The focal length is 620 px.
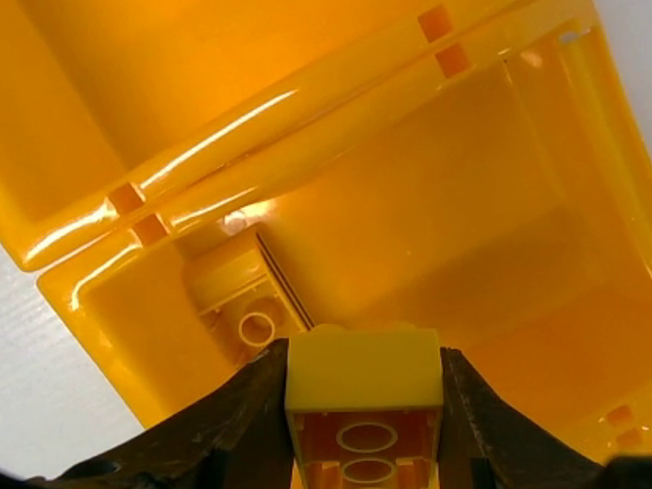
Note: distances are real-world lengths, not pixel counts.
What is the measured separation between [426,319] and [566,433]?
8.3cm

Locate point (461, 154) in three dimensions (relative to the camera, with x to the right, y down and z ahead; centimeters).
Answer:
(5.1, -3.4, 23.1)

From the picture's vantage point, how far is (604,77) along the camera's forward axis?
189mm

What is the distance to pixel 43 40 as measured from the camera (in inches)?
9.02

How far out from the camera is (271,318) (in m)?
0.225

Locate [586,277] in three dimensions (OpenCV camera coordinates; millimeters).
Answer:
(104, 13, 237)

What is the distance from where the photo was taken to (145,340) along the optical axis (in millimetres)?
183

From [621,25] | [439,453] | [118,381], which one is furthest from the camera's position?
[621,25]

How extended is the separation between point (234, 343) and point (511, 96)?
0.447 feet

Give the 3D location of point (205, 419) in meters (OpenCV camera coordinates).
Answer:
(-0.019, 0.027, 0.097)

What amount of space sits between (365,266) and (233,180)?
0.092 meters

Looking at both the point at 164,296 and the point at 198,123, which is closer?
the point at 164,296

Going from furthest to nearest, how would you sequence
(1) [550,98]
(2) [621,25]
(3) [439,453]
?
(2) [621,25], (1) [550,98], (3) [439,453]

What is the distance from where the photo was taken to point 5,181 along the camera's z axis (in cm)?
16.6

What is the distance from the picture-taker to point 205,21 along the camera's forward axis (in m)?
0.226

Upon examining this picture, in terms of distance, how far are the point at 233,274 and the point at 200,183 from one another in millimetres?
67

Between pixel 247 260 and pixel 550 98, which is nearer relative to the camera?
pixel 550 98

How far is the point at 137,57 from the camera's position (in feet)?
0.753

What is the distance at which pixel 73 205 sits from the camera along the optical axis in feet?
0.540

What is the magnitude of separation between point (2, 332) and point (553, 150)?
0.224 metres

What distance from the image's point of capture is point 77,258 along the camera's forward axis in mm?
167

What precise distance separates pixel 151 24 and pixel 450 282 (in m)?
0.143
